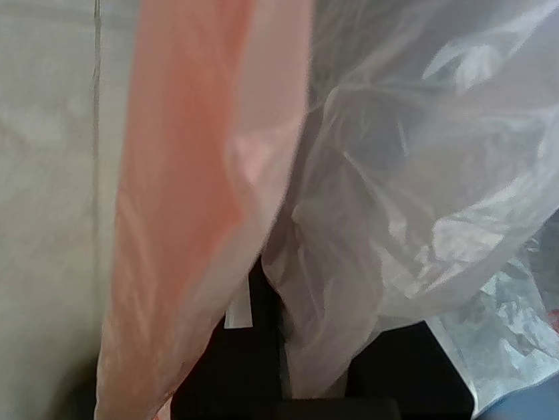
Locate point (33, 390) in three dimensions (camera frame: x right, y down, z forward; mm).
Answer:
(-297, 217, 498)

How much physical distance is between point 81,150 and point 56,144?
19 millimetres

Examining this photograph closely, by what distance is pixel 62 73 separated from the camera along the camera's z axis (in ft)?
0.978

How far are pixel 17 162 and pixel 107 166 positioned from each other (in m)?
0.068

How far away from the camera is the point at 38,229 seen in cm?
36.7

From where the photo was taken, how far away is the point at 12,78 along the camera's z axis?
11.25 inches

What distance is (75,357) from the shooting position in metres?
0.488

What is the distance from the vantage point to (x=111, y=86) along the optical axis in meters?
0.319

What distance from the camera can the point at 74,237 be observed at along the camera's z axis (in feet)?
1.269

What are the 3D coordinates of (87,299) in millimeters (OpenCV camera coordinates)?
(-201, 93, 440)

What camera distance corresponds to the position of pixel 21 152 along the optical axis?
12.58 inches

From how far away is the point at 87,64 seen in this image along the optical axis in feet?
0.991

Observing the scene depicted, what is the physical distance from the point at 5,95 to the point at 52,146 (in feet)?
0.163

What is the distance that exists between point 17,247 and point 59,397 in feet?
0.845

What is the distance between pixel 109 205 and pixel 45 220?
0.055 m

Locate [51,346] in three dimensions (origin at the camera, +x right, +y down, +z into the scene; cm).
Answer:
(-25.4, 15.2, 46.4)

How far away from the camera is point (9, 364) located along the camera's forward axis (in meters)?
0.457
